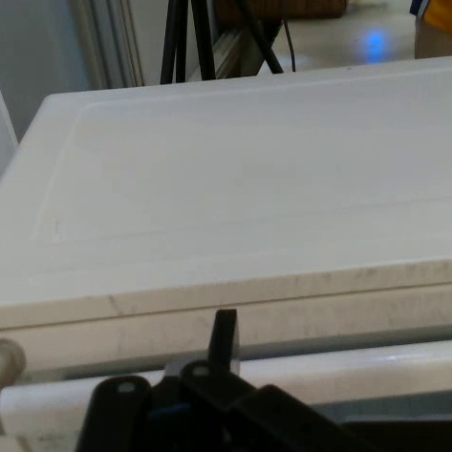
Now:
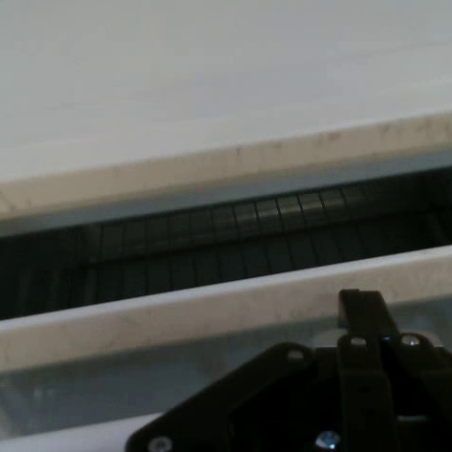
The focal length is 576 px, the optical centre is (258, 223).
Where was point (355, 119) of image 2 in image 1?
[388, 259]
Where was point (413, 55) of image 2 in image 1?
[434, 206]
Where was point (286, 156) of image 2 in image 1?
[333, 284]
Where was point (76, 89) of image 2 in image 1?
[168, 217]
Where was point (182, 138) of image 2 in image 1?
[252, 265]
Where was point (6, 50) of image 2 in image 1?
[109, 178]
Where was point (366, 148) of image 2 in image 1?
[396, 281]
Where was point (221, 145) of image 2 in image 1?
[283, 273]
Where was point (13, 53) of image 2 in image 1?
[116, 182]
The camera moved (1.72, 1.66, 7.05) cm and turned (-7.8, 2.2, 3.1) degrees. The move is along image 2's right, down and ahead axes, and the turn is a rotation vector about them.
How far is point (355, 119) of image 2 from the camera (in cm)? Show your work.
In image 1: (388, 259)
Lens distortion: small
Without the rotation = (388, 259) rotated by (7.8, -2.2, -3.1) degrees = (365, 174)
Parallax in y = 174 - 119 = 55 px
Pixels from centre = 174 - 223 = -49 px
Depth = (focal length * move down - pixels from centre * move ahead) / parallax = (576 * 1.66 - (-49) * 7.05) / 55 = (956.16 - (-345.45)) / 55 = 1301.61 / 55 = 23.7 cm
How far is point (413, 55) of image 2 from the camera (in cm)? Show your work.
In image 1: (434, 206)
Lens distortion: small
Without the rotation = (434, 206) rotated by (7.8, -2.2, -3.1) degrees = (409, 118)
Parallax in y = 118 - 55 = 63 px
Pixels from centre = 118 - 223 = -105 px
Depth = (focal length * move down - pixels from centre * move ahead) / parallax = (576 * 1.66 - (-105) * 7.05) / 63 = (956.16 - (-740.25)) / 63 = 1696.41 / 63 = 26.9 cm
